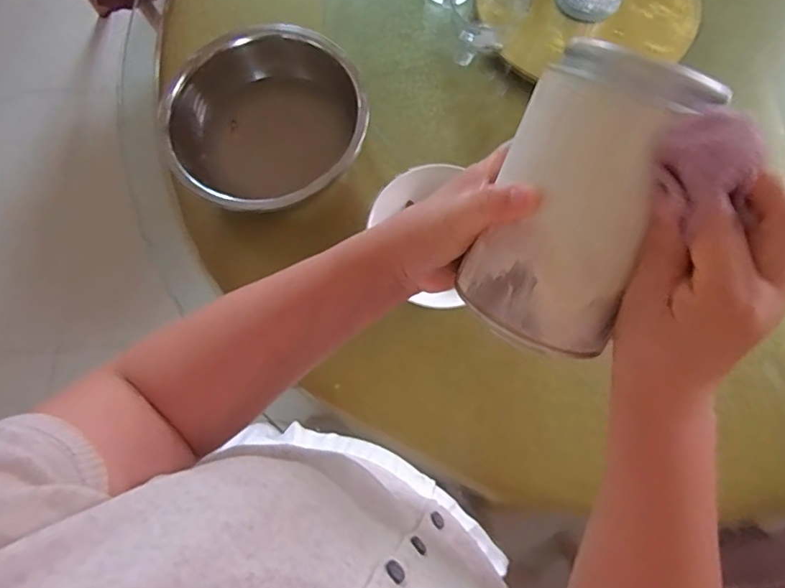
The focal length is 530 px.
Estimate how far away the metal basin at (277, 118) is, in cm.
70.9
